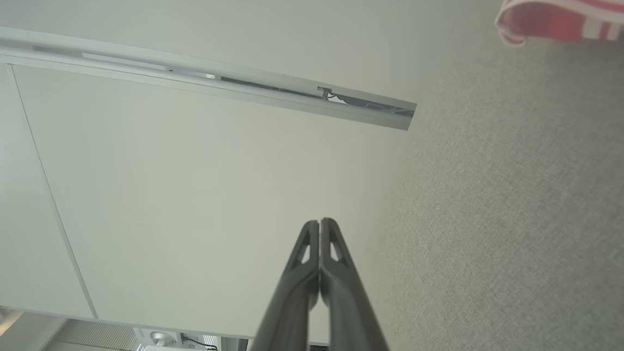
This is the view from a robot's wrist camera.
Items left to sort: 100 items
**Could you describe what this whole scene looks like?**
The view is tilted, with a grey textured surface on the right and large plain off-white panels on the left, crossed by a pale slotted strip. A pink and white item pokes in at the top right corner, and some pale objects and dark cables are partly visible at the bottom left. Two dark gripper fingers reach in from the bottom.

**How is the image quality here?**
Hazy, low contrast and slightly soft

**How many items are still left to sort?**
100 items

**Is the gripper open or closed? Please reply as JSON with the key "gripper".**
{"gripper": "closed"}

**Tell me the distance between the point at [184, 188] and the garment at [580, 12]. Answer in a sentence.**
The distance from the point at [184, 188] to the garment at [580, 12] is 84.6cm.

